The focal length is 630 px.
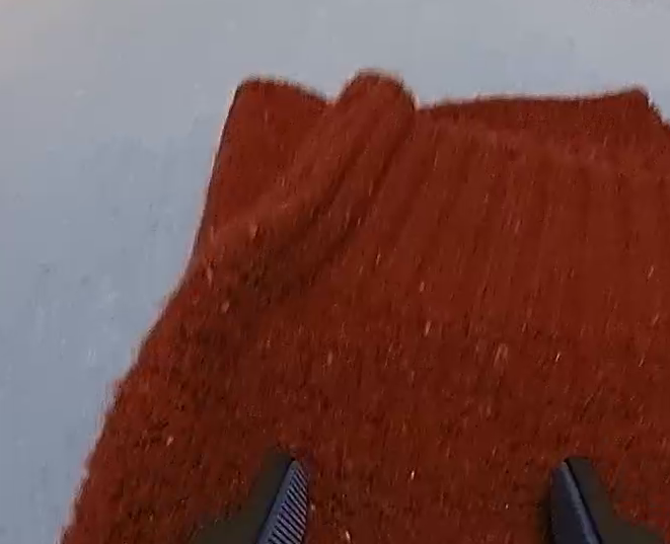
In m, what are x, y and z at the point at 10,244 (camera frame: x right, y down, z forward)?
(-0.146, -0.014, 0.253)

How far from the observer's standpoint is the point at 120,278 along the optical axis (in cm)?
23.1

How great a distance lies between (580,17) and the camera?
380mm

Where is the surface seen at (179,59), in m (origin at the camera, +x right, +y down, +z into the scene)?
(-0.096, -0.128, 0.356)

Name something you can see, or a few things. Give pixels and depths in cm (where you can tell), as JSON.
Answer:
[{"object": "blue bedspread", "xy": [35, 195], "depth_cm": 27.6}, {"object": "dark red knitted sweater", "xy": [573, 336]}]

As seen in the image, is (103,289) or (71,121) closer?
(103,289)

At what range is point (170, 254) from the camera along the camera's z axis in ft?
0.776

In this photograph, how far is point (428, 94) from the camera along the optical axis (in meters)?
0.306

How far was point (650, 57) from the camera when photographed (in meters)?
0.341

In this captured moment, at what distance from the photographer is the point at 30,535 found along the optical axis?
153mm

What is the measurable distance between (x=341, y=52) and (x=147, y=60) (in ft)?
0.396

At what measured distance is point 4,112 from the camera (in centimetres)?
34.0

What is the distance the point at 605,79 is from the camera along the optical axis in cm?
31.7

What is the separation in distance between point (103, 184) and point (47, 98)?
0.381 feet

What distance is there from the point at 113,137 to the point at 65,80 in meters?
0.093

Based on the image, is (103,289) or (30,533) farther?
(103,289)

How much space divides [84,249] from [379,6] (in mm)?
258

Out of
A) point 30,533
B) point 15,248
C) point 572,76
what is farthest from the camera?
point 572,76
